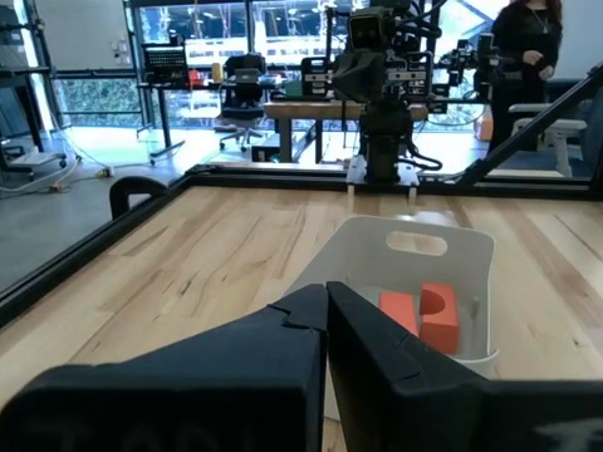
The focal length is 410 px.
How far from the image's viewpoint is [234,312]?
40.4 cm

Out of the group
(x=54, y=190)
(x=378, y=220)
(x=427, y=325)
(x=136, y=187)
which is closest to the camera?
(x=427, y=325)

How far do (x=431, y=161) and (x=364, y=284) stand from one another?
17.56 inches

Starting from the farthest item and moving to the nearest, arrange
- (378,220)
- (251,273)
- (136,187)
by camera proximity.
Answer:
(136,187) > (251,273) > (378,220)

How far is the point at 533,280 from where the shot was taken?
459 millimetres

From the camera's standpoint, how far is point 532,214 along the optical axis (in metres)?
0.642

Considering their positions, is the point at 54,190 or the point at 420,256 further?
the point at 54,190

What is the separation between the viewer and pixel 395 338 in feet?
0.238

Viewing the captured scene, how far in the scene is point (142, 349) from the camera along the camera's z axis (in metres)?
0.352

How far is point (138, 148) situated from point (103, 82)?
43.51 inches

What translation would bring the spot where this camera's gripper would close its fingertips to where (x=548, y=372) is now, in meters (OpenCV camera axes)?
(0.191, 0.097, 0.219)

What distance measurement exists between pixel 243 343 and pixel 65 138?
5383 millimetres

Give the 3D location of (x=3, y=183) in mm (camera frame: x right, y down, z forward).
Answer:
(-2595, -366, 3408)

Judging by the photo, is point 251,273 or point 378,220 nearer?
point 378,220

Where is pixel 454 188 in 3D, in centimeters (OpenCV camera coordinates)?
(26.7, -6.5, 72.4)

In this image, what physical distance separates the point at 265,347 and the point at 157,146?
4.780 m

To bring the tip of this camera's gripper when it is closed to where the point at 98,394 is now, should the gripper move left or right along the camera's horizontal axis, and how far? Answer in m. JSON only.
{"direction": "left", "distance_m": 0.024}

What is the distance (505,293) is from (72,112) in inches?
222.96

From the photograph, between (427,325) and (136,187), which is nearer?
(427,325)

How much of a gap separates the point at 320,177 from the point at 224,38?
4.130 meters

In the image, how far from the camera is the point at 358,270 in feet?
1.400

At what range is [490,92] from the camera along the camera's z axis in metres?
1.911

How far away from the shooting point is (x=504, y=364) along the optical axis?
0.336 m

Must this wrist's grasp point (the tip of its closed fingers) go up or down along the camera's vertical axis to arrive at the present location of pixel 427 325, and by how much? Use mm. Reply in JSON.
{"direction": "down", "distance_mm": 62}

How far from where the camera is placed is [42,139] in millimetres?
4263

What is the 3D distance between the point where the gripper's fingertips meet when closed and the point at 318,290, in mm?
12

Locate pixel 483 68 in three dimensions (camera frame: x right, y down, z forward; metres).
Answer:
(0.825, -0.717, 1.880)
